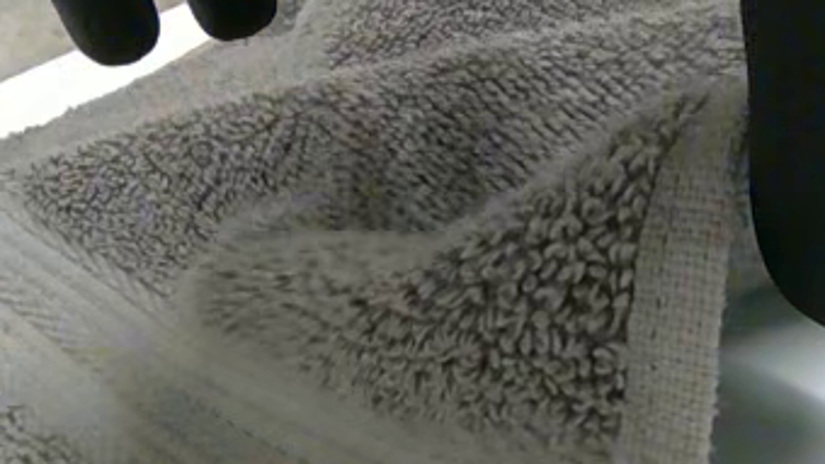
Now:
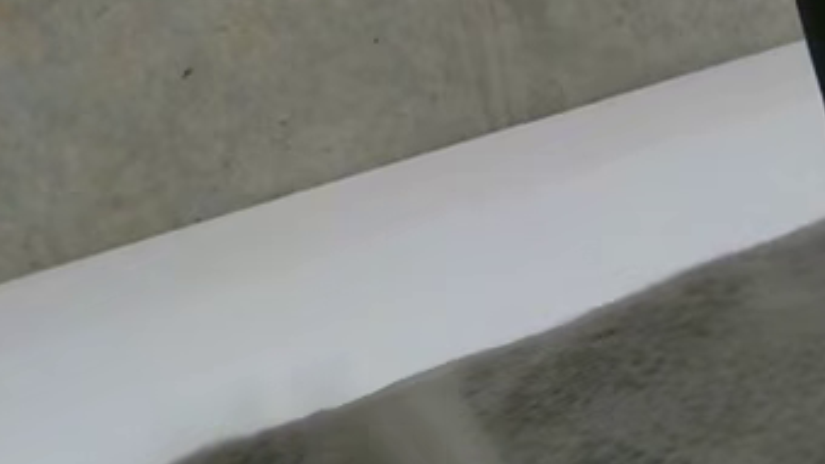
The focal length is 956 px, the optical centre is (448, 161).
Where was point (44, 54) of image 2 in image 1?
out of view
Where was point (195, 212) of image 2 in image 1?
out of view
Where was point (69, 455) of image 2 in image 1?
out of view
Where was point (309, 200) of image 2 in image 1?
out of view
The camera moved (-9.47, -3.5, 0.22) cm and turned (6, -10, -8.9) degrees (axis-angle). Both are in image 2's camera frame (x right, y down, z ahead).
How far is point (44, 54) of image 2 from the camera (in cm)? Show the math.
Same point in image 1: out of view, so can't triangulate
Estimated depth: about 60.0 cm
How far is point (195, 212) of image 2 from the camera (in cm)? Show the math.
Same point in image 1: out of view, so can't triangulate
Estimated depth: about 64.5 cm
